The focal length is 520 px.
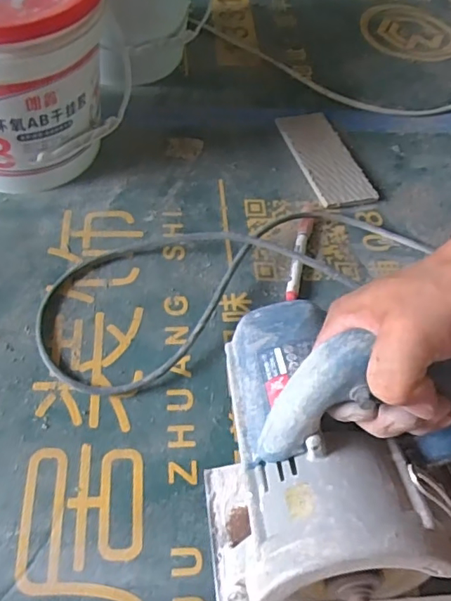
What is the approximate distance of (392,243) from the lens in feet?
1.956

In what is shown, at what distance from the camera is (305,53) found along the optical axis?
0.779m

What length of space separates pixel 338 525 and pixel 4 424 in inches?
11.13

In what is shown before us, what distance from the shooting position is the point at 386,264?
583 mm

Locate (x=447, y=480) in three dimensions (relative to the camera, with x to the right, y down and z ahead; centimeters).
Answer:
(14.3, 11.6, 36.0)

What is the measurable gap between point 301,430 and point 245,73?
59.2cm

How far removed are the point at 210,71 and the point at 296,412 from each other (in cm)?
58.0

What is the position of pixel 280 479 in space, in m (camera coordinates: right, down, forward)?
(0.032, 0.107, 0.325)

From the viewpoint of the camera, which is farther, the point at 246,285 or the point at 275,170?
the point at 275,170

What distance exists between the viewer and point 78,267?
20.41 inches

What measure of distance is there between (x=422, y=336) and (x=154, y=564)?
10.76 inches

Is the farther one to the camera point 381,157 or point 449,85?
point 449,85

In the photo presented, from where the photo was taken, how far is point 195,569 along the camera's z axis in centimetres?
40.2

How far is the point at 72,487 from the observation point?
41.8 cm

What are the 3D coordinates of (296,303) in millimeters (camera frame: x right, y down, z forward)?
(56, 1, 425)

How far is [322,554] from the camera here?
28.8cm

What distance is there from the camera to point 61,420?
0.443 metres

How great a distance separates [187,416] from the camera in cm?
46.3

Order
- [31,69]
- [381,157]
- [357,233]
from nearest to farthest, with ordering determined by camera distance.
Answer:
1. [31,69]
2. [357,233]
3. [381,157]

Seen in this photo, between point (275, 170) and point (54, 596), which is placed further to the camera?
point (275, 170)

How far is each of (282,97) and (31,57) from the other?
0.388m

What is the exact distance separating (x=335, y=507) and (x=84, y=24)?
1.393 feet

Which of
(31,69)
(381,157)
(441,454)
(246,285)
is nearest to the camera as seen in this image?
(441,454)
